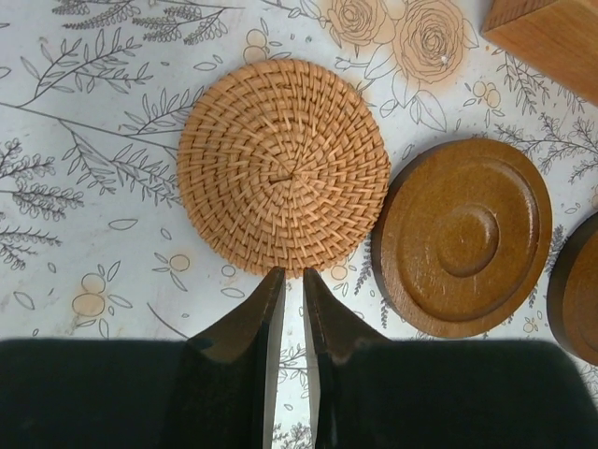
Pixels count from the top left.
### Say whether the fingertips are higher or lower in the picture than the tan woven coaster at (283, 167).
lower

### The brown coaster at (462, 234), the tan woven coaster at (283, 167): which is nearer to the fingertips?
the tan woven coaster

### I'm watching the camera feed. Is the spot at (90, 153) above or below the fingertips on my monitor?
above

